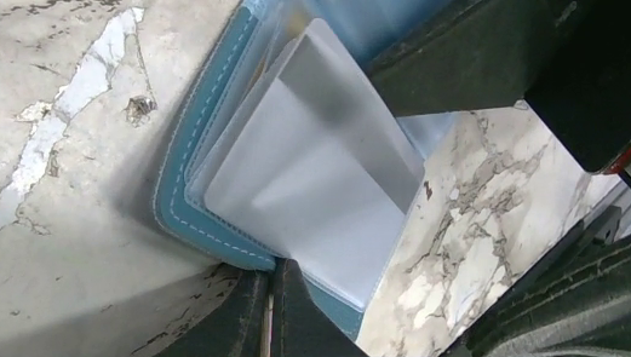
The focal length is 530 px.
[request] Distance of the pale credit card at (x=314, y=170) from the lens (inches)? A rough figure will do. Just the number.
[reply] 6
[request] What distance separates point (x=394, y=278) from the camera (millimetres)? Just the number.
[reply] 213
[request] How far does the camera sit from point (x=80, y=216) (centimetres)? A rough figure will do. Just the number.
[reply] 11
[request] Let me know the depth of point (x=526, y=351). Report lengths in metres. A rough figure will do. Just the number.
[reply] 0.11
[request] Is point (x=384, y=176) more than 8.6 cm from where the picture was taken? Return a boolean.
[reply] True
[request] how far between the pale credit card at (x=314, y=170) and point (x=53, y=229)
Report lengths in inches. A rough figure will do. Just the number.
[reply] 3
